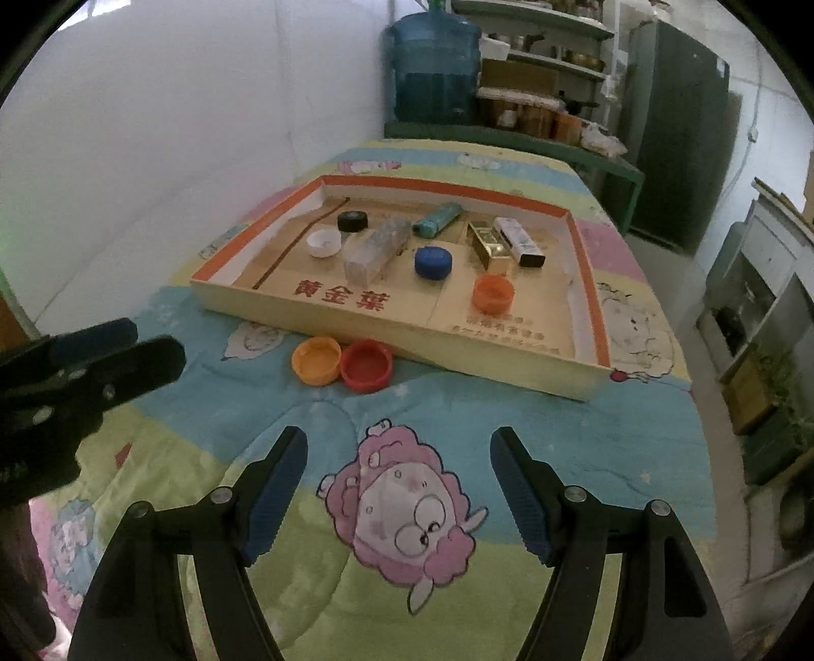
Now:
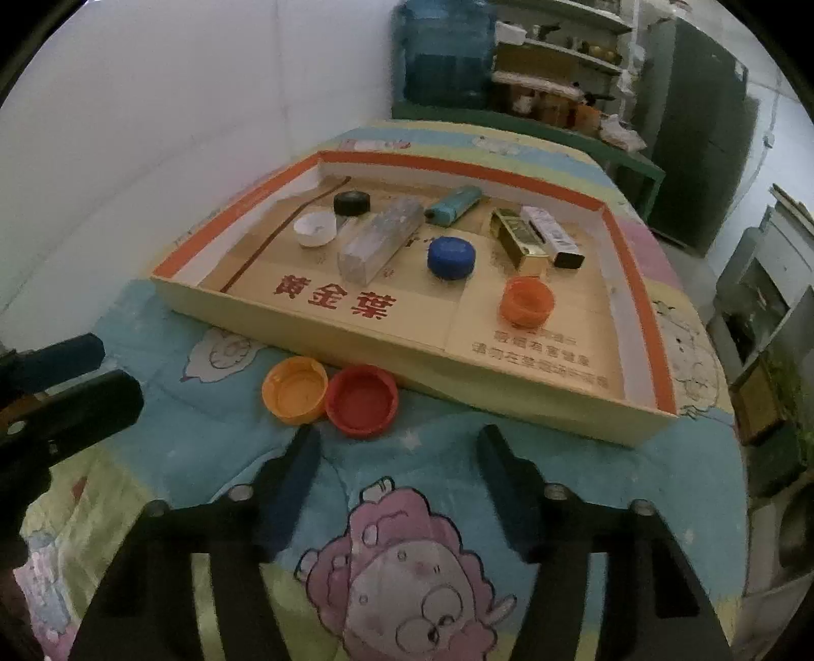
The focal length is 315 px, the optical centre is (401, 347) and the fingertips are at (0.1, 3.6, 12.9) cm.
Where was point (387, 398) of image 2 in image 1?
[385, 362]
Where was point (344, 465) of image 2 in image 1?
[353, 411]
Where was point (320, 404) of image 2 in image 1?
[336, 369]
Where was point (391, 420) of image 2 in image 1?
[388, 377]
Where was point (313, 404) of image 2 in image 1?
[330, 370]
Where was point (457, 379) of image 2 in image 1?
[437, 349]
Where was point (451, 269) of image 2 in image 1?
[432, 272]
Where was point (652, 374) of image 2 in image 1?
[595, 343]
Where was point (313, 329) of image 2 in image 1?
[328, 318]
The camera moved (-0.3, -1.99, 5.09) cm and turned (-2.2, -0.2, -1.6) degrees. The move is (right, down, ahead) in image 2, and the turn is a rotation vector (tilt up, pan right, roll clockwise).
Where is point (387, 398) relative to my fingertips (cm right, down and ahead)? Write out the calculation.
Match in image 1: (385, 362)
Lens distortion: small
Corrected for the turn = (385, 362) rotated by (2.2, 0.2, 1.6) degrees = (386, 349)
Shift in y = 349 - 398 = -49 px
Pixels from centre = 349 - 347 = 2 px
Depth = (focal length * move down - pixels from centre * move ahead) / shift = (315 * (-1.99) - 2 * 5.09) / (-49) = (-626.85 - 10.18) / (-49) = -637.03 / (-49) = 13.0 cm
Right of the camera = (x - centre x) * depth / focal length = (387 - 401) * 13.0 / 315 = -0.6 cm
Down from the camera = (y - centre y) * depth / focal length = (398 - 347) * 13.0 / 315 = 2.1 cm
Offset = (right, down, depth) - fingertips = (-0.6, 2.1, 13.0) - (0.1, 3.6, 12.9) = (-0.7, -1.5, 0.1) cm
Would closing now pinch that exact spot? maybe
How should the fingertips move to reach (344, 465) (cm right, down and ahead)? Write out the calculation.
Match in image 1: (353, 411)
Lens distortion: too large to triangulate
Estimated depth ≈ 11.9 cm
Right of the camera ≈ -2.3 cm
Down from the camera ≈ 4.8 cm
Offset = (right, down, depth) - fingertips = (-2.3, 4.8, 11.9) - (0.1, 3.6, 12.9) = (-2.4, 1.2, -1.0) cm
Would closing now pinch that exact spot? maybe
